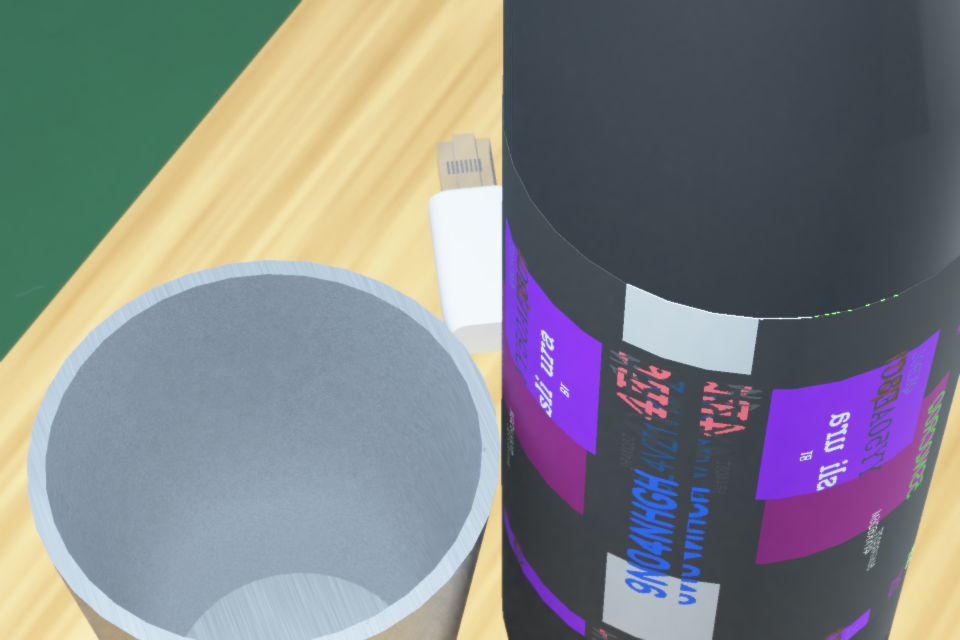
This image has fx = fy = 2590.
Along the camera's viewing axis, the plug at (468,241) is 53.9cm out.
From the viewpoint of this photo, pixel (889,184) is 33.9cm away.
Pixel (298,246) sits 55.4cm from the camera.
Behind pixel (916,171), at a greater camera distance, sits pixel (333,215), by 22.0cm.
Checking pixel (648,287) against pixel (311,566), the one with less depth is pixel (648,287).
Pixel (102,37) is at a depth of 121.8cm.
